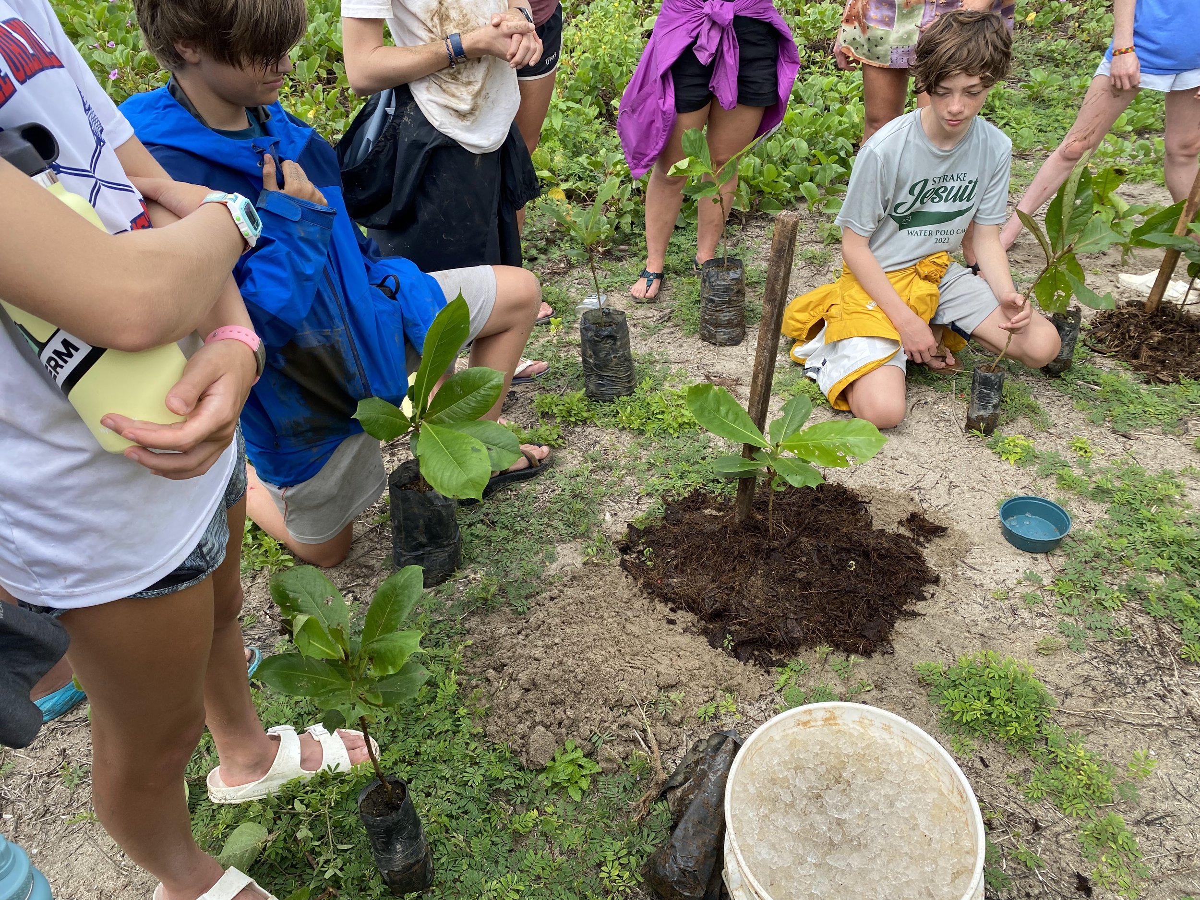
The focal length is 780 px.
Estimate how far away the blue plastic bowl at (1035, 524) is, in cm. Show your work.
Edges: (1000, 522), (1071, 522)
Physical size ~ 24.5 cm
Size in the image = 1071 - 1000 = 71 px
Depth = focal length * physical size / size in the image = 780 * 24.5 / 71 = 269.2 cm
